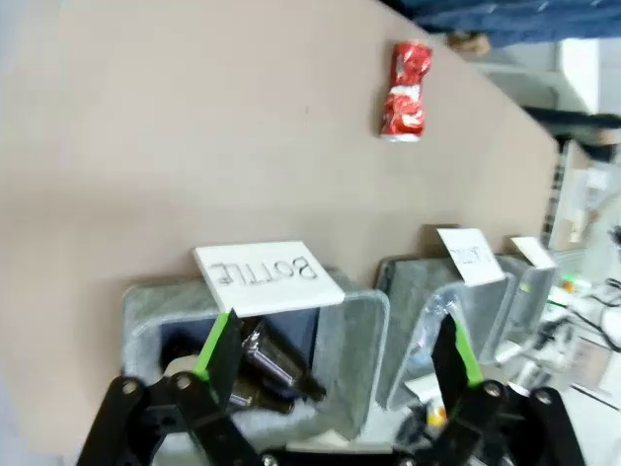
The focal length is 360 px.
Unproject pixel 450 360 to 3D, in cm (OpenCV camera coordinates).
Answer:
(5.1, 4.6, 11.7)

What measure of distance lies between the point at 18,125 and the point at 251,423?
17.15 inches

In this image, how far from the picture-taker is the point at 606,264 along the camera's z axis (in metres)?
2.36

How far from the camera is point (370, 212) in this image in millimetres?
477

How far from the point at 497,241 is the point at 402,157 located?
0.40m

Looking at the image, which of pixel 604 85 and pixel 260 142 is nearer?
pixel 260 142

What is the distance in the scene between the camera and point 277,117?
14.33 inches

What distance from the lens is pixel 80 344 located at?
30.1cm

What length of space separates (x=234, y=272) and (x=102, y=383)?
202 millimetres

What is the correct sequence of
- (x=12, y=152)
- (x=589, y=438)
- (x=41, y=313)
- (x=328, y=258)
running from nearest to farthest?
(x=12, y=152)
(x=41, y=313)
(x=328, y=258)
(x=589, y=438)

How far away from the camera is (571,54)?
2.864ft

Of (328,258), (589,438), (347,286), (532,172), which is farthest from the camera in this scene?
(589,438)

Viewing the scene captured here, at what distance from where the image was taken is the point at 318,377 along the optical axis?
47.9 cm

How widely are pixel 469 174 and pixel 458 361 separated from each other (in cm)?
56.2

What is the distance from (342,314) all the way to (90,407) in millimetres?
339

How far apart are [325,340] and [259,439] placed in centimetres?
16.3

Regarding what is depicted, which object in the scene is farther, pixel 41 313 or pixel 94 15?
pixel 41 313

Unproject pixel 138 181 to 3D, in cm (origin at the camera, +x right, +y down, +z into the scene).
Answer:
(-15.8, -4.8, 30.1)

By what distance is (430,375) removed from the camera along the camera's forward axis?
60.6 cm

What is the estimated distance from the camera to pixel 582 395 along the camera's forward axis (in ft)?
7.26

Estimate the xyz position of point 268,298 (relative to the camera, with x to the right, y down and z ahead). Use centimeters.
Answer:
(-3.9, 6.0, 32.0)

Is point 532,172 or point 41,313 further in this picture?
point 532,172

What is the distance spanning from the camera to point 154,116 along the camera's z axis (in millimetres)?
293
